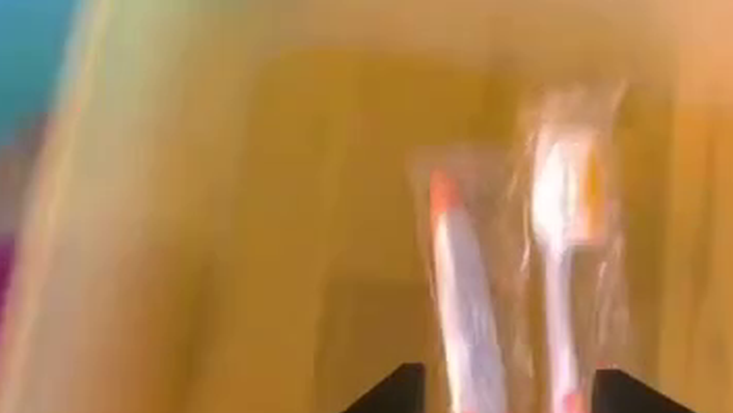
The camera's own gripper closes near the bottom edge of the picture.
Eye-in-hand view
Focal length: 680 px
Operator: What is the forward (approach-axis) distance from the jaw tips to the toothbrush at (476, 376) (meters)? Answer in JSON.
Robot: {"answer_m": 0.039}
